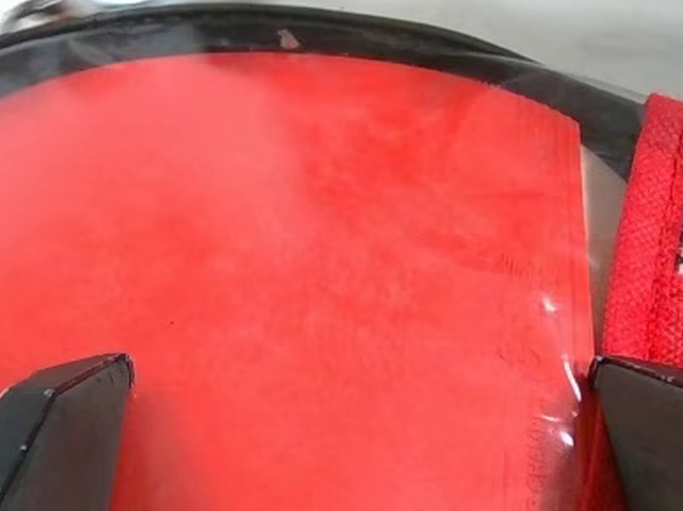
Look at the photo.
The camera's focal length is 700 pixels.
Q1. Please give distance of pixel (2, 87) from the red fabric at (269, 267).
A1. It comes to 9.6 cm.

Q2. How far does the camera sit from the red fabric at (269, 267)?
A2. 12.9 cm from the camera.

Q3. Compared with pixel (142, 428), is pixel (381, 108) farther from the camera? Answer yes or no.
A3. yes

